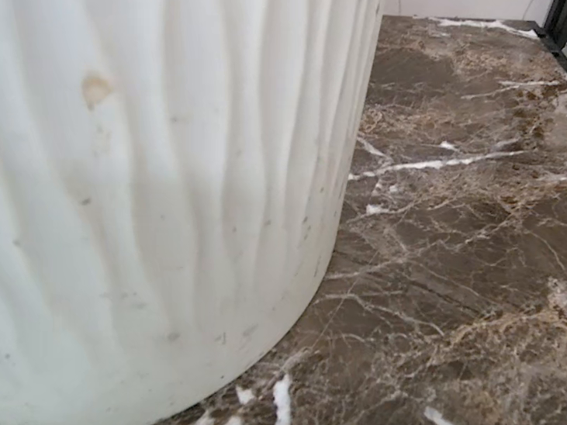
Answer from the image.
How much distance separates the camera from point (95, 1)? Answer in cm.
8.4 cm
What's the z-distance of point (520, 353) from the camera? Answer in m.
0.201 m
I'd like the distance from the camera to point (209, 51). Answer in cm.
9.9 cm
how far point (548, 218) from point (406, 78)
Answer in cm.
13.4 cm
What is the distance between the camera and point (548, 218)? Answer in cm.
25.6 cm
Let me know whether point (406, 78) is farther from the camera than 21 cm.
yes
